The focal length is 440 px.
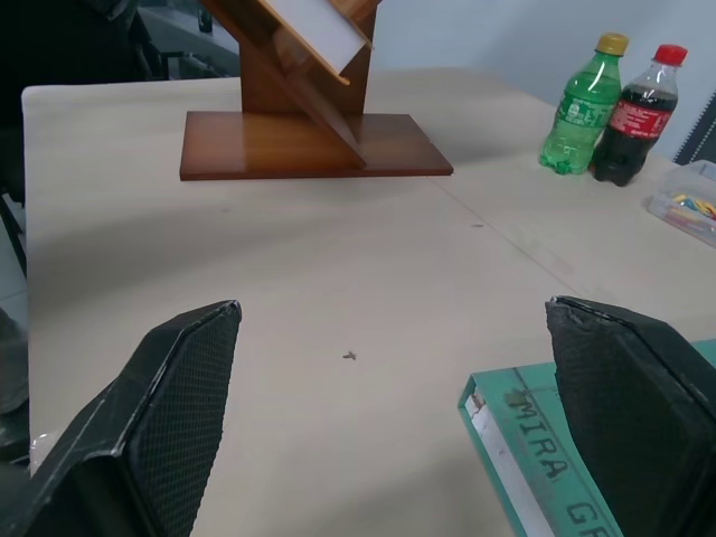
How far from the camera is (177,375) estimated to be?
0.231 feet

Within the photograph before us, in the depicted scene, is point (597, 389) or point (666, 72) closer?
point (597, 389)

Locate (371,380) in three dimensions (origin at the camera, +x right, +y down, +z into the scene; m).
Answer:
(0.013, 0.076, 0.286)

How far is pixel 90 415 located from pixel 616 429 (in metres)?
0.08

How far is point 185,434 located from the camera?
0.233 ft

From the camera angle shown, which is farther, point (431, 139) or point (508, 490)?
point (431, 139)

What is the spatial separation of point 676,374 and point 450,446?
0.21 metres

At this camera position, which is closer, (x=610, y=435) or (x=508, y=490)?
(x=610, y=435)

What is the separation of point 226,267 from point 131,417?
0.30 meters

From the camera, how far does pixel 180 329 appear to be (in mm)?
79

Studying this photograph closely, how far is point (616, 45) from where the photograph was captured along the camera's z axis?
0.47 meters

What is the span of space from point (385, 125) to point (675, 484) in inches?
22.76

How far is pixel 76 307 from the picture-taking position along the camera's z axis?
0.31 metres

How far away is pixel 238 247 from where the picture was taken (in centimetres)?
37.7

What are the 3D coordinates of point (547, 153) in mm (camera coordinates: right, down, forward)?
(247, -140, 552)

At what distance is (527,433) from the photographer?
0.24 meters

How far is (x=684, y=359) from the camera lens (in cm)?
6.7
